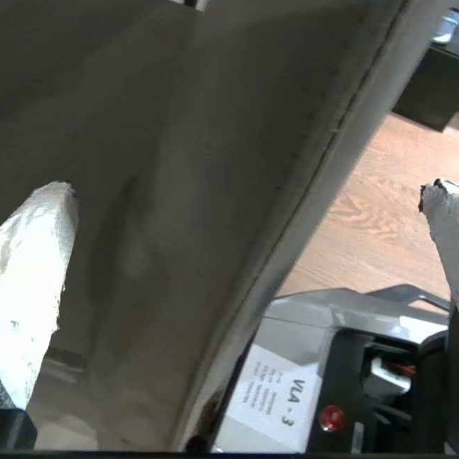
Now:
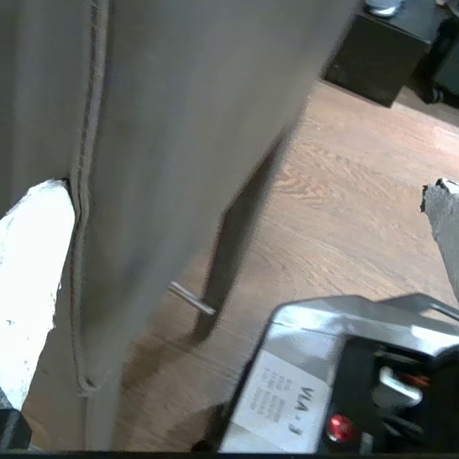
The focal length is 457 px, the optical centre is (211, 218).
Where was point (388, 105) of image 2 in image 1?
[440, 129]
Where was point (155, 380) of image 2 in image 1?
hidden
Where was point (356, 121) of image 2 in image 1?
[413, 148]
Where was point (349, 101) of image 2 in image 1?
[403, 127]
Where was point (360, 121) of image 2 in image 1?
[417, 148]
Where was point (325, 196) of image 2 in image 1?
[398, 229]
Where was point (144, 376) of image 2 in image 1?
hidden
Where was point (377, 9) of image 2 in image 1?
[435, 36]
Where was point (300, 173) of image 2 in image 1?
[370, 206]
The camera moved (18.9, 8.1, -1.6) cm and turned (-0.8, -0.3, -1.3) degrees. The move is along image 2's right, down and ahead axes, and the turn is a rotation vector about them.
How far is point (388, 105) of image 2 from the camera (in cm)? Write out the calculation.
In image 1: (440, 129)
Lens distortion: small
With the camera's turn undone = (440, 129) rotated by (0.8, 0.3, 1.3) degrees = (446, 127)
Disparity in x = 446 - 388 = 58 px
Pixels from centre = 446 - 211 = 235 px
Depth = (focal length * move right - pixels from centre * move ahead) / disparity = (457 * 18.9 - 235 * (-1.6)) / 58 = (8637.3 - (-376)) / 58 = 9013.3 / 58 = 155.4 cm
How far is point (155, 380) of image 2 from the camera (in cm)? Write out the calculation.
In image 1: hidden, so can't triangulate
Estimated depth: about 76.1 cm
